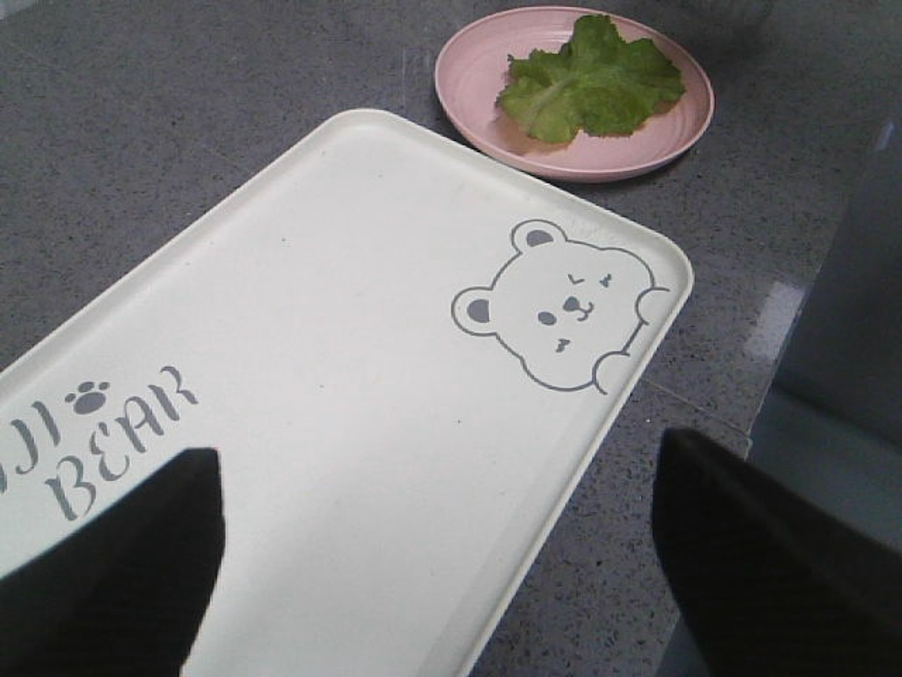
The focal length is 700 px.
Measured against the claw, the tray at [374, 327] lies left.
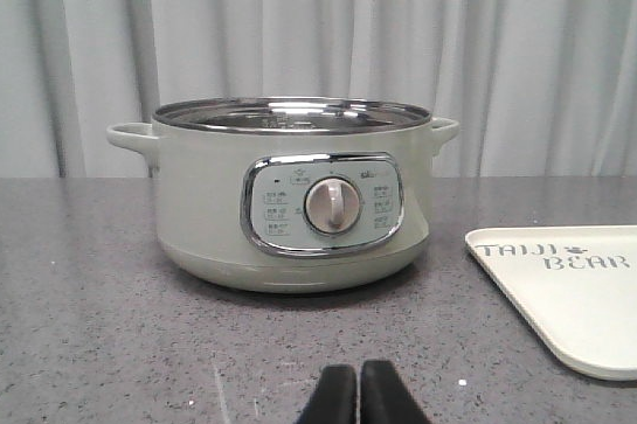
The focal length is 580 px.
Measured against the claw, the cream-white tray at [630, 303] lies right.
